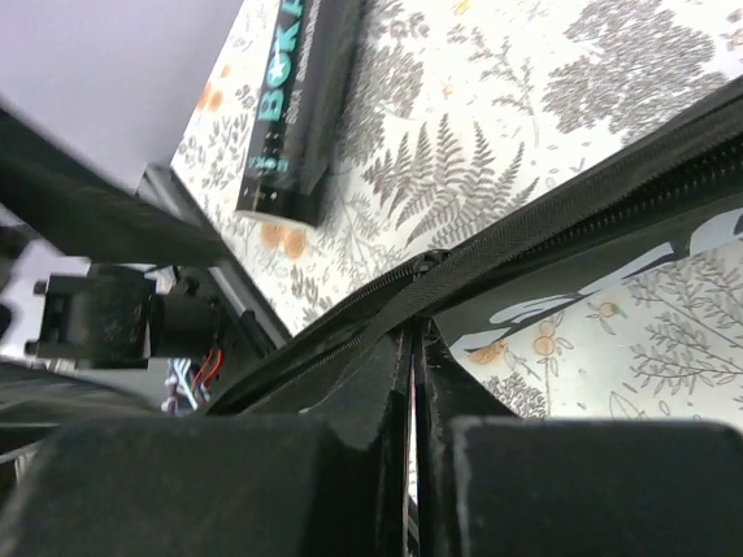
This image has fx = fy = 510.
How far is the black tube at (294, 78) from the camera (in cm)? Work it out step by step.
Actual span: about 6.4 cm
Opposite edges: (265, 73), (344, 89)
Span in pixels = sqrt((344 - 265)^2 + (89 - 73)^2) = 81 px
Depth = focal length * actual span / span in pixels = 510 * 6.4 / 81 = 40.3 cm
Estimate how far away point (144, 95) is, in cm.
63.9
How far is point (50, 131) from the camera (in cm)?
60.2
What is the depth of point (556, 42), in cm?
32.4
